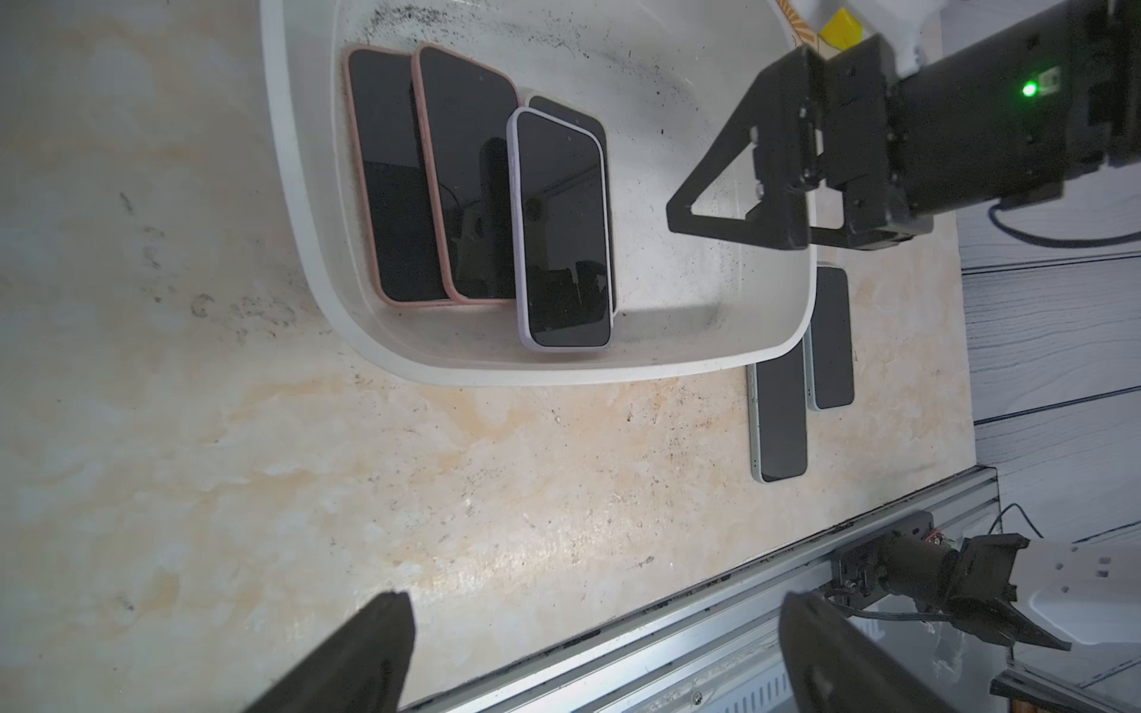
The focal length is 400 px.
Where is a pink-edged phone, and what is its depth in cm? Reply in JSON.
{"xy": [378, 70], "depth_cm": 23.9}
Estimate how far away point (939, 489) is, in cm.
55.1
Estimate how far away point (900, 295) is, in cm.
51.8
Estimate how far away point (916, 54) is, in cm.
15.4
